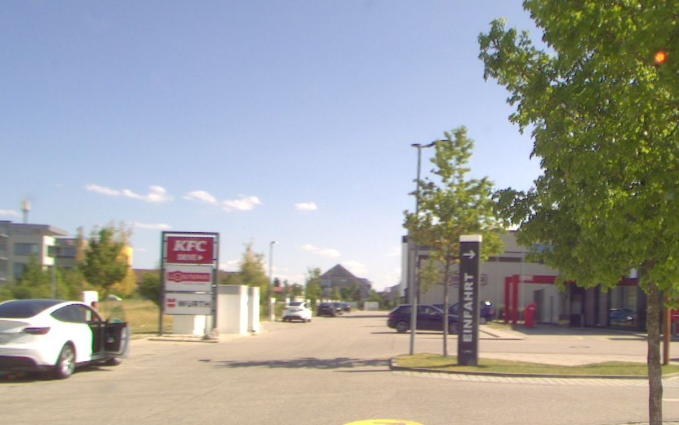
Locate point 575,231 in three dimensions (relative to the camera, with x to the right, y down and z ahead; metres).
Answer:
(1.75, 0.13, 4.63)

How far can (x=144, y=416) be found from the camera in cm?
899

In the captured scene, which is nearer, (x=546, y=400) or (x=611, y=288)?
(x=611, y=288)

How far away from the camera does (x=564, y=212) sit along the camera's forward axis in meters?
4.89

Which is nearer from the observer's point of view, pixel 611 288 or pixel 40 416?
pixel 611 288

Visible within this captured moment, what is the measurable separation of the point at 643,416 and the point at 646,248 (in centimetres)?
662

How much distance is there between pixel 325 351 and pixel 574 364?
7.97 meters

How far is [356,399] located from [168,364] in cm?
815

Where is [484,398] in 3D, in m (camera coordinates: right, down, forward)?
(2.43, 2.98, 10.35)

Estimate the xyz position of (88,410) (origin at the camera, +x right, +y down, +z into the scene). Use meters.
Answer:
(-3.59, 2.77, 9.59)

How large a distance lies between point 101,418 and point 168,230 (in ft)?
66.0

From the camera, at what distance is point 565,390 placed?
11.5 metres

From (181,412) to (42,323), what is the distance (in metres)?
6.00

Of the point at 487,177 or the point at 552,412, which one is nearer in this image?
the point at 552,412

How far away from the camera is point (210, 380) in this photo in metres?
13.3

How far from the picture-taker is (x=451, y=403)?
9.79 metres

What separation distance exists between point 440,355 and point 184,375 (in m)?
7.75

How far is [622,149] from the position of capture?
3.33 meters

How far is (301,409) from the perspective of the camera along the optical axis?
9.37 meters

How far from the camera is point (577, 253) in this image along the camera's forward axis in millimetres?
4351

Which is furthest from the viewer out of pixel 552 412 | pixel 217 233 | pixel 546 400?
pixel 217 233

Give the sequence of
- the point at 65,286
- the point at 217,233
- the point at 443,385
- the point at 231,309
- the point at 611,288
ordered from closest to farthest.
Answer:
the point at 611,288 → the point at 443,385 → the point at 217,233 → the point at 231,309 → the point at 65,286

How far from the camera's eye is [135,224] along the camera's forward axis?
7594 centimetres
